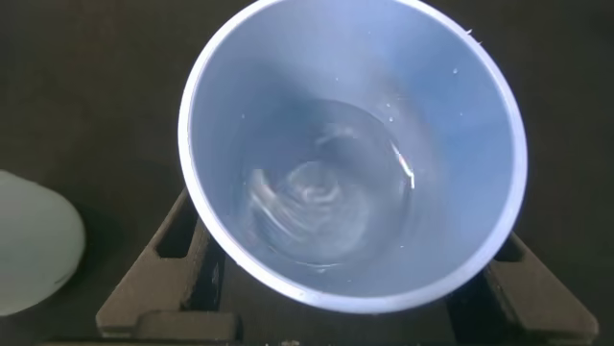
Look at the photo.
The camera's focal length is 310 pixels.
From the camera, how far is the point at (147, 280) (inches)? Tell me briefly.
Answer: 2.8 inches or so.
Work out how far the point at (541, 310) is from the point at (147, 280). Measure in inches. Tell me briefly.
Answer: Somewhere around 3.4 inches.
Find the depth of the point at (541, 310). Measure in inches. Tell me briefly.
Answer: Around 2.6 inches.
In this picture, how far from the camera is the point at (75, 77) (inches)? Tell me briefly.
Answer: 8.4 inches from the camera.
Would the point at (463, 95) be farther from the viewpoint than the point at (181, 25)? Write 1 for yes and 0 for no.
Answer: 0
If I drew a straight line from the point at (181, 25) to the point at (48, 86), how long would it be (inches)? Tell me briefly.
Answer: Close to 4.0 inches.
